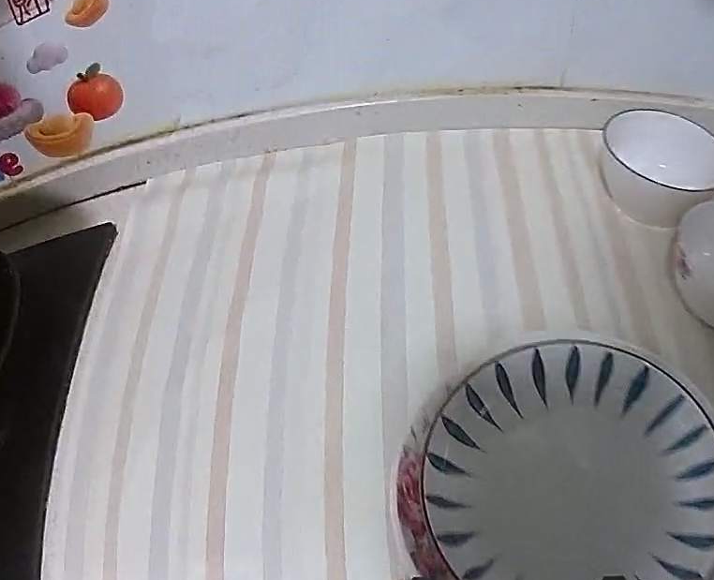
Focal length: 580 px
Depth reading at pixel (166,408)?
42.4 centimeters

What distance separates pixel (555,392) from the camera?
35.0 centimeters

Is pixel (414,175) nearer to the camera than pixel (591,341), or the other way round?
Pixel (591,341)

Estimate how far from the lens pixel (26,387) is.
46.6 centimeters

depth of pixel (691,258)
40.6 centimeters

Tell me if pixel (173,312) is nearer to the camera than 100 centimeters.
Yes

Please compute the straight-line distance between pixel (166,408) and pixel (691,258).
42.7 centimeters

